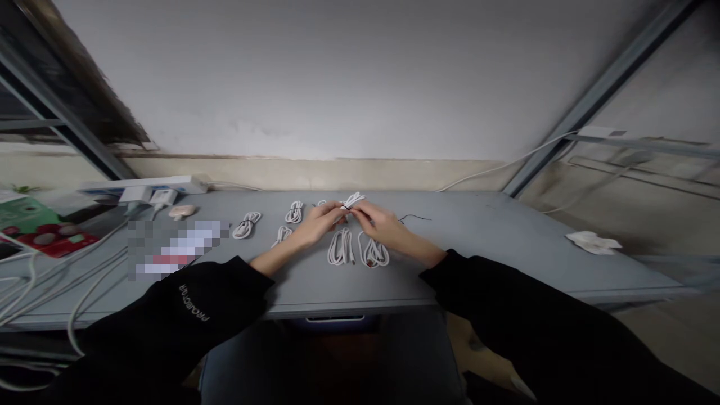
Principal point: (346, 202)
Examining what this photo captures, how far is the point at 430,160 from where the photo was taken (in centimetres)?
51.1

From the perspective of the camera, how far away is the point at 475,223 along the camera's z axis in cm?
41.5

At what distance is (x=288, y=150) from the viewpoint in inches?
18.56

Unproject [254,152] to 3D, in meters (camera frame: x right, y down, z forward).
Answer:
(-0.244, -0.177, 0.472)

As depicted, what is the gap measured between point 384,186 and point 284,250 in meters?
0.41

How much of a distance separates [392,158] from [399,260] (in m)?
0.36

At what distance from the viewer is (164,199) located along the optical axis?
441 mm

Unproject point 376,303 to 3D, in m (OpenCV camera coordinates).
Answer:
(0.041, 0.175, 0.234)

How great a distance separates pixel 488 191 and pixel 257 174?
28.94 inches

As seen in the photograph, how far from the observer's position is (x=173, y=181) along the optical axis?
0.45 meters

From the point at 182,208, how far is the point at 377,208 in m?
0.45

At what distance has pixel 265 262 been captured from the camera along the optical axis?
0.23 meters

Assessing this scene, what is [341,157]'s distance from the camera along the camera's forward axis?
49.1cm

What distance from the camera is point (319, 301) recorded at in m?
0.24

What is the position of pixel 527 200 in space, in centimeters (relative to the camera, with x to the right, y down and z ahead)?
(61.3, -1.1, 59.7)

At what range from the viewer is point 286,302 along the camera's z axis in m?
0.24
